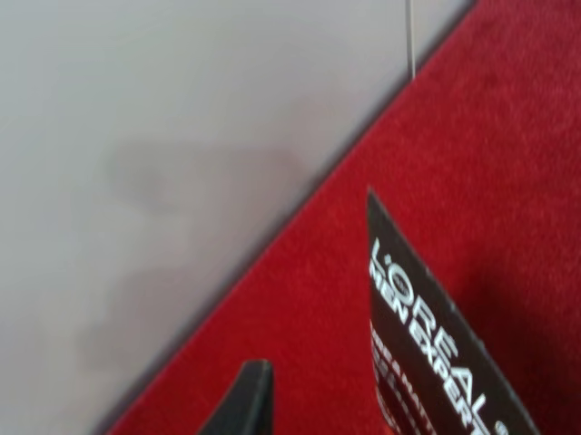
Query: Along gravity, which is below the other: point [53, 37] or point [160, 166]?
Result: It's point [160, 166].
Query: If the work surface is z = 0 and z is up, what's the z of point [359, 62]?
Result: Its height is 3.2 cm.
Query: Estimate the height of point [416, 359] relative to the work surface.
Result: It's 9.1 cm up.
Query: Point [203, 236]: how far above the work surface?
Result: Its height is 3.3 cm.
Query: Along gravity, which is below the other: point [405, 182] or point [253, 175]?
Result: Point [405, 182] is lower.
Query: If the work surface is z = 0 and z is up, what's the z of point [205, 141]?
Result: Its height is 7.1 cm.
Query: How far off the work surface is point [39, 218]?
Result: Its height is 9.8 cm.
